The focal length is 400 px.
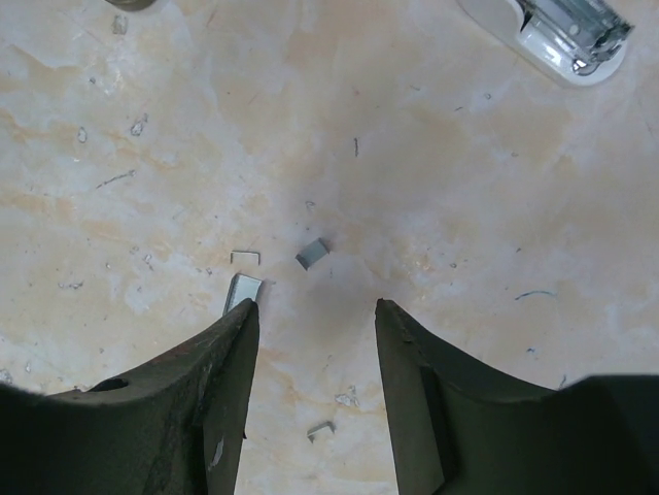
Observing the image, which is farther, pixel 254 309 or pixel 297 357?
pixel 297 357

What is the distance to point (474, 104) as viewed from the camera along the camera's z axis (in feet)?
0.528

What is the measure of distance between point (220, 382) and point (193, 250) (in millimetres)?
101

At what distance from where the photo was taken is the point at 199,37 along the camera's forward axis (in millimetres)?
158

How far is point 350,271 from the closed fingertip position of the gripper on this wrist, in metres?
0.035

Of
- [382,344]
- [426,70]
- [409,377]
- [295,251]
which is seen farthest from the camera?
[295,251]

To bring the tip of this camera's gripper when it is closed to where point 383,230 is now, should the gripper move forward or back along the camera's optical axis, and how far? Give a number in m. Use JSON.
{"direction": "forward", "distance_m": 0.026}

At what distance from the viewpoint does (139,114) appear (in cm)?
16.6

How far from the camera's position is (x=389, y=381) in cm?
11.9

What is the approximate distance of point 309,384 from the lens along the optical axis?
7.67 inches

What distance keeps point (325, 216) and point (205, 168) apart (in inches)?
2.16

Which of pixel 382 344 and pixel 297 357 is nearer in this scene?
pixel 382 344

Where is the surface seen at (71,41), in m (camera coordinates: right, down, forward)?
(-0.103, -0.084, 0.160)

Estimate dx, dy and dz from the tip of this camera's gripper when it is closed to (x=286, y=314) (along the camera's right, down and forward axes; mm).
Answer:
(-16, 9, 37)

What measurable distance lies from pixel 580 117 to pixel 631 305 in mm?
88

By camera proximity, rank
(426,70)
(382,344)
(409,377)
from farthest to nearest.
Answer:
(426,70)
(382,344)
(409,377)

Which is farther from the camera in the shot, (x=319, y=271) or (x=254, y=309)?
(x=319, y=271)

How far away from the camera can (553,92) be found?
6.26 inches

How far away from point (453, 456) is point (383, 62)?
14.2 centimetres

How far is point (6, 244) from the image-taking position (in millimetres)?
182

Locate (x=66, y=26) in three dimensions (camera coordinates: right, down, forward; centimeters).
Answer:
(-10.4, -8.9, 15.8)

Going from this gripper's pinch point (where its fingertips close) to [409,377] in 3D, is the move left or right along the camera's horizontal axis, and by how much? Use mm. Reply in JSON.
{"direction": "right", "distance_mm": 22}

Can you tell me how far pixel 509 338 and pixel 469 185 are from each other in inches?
2.94

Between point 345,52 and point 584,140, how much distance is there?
0.339 feet

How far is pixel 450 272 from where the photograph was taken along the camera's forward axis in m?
0.179

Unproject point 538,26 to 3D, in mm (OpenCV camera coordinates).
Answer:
(74, -79, 141)

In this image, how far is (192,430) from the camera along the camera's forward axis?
0.071 metres
